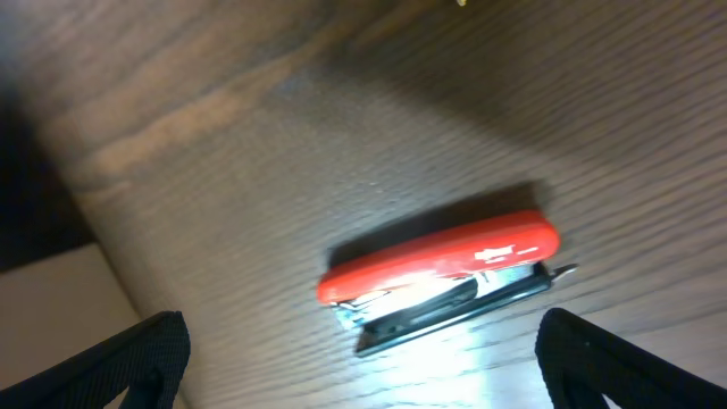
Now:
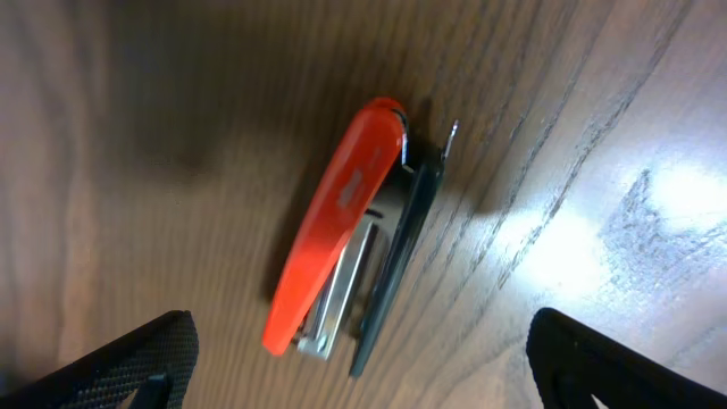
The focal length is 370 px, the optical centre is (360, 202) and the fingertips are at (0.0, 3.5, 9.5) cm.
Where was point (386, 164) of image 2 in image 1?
[534, 257]
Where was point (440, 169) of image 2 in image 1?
[547, 286]
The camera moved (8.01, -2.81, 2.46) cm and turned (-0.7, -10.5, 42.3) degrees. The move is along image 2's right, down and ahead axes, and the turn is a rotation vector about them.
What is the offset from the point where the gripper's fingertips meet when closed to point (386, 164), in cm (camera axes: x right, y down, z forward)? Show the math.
In image 1: (534, 257)
Lens distortion: small
Without the rotation = (534, 257) rotated by (0.7, 10.5, -42.3) degrees = (609, 87)
Shift in x = 609 - 386 = 223 px
Pixels from centre = 609 - 360 = 249 px
Depth = (focal length * move right - pixels from centre * move ahead) / shift = (370 * 8.01 - 249 * 2.46) / 223 = (2963.7 - 612.54) / 223 = 2351.16 / 223 = 10.5 cm
Right of the camera = (x - centre x) * depth / focal length = (386 - 360) * 10.5 / 370 = 0.7 cm
Down from the camera = (y - centre y) * depth / focal length = (164 - 202) * 10.5 / 370 = -1.1 cm
Offset = (right, down, depth) - fingertips = (0.7, -1.1, 10.5) - (0.0, 3.5, 9.5) = (0.7, -4.6, 1.0) cm
Would closing now pinch that exact spot? no
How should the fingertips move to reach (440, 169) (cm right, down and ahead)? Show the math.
In image 1: (547, 286)
Lens distortion: small
Without the rotation = (547, 286) rotated by (0.7, 10.5, -42.3) degrees = (644, 100)
Shift in x = 644 - 440 = 204 px
Pixels from centre = 644 - 360 = 284 px
Depth = (focal length * move right - pixels from centre * move ahead) / shift = (370 * 8.01 - 284 * 2.46) / 204 = (2963.7 - 698.64) / 204 = 2265.06 / 204 = 11.1 cm
Right of the camera = (x - centre x) * depth / focal length = (440 - 360) * 11.1 / 370 = 2.4 cm
Down from the camera = (y - centre y) * depth / focal length = (169 - 202) * 11.1 / 370 = -1.0 cm
Offset = (right, down, depth) - fingertips = (2.4, -1.0, 11.1) - (0.0, 3.5, 9.5) = (2.4, -4.5, 1.6) cm
Would closing now pinch that exact spot? no
